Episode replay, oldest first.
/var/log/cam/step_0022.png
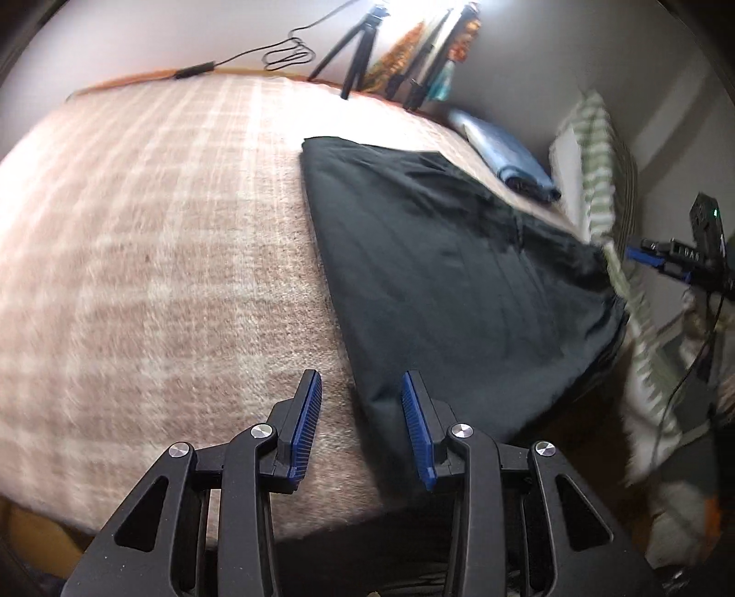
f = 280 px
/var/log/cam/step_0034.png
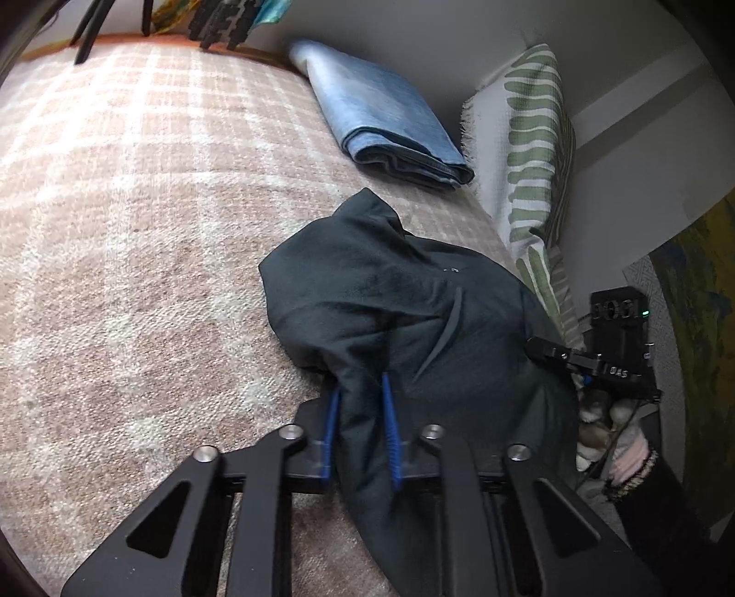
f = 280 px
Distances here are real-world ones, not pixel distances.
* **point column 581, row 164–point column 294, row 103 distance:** 50.5 in
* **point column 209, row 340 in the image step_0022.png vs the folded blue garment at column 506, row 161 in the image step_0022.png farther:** the folded blue garment at column 506, row 161 in the image step_0022.png
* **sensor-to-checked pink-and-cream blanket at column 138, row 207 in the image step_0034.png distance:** 3.5 in
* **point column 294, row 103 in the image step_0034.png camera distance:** 8.5 in
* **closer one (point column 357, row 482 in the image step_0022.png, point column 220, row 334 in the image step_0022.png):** point column 357, row 482 in the image step_0022.png
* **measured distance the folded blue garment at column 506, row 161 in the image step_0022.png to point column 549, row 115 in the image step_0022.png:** 16.1 in
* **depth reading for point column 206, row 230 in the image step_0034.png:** 4.3 in
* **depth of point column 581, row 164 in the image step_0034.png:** 33.3 in
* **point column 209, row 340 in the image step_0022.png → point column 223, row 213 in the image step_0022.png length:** 6.0 in
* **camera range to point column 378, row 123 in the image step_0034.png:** 8.5 in
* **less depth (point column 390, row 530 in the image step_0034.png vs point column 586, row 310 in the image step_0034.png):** point column 390, row 530 in the image step_0034.png
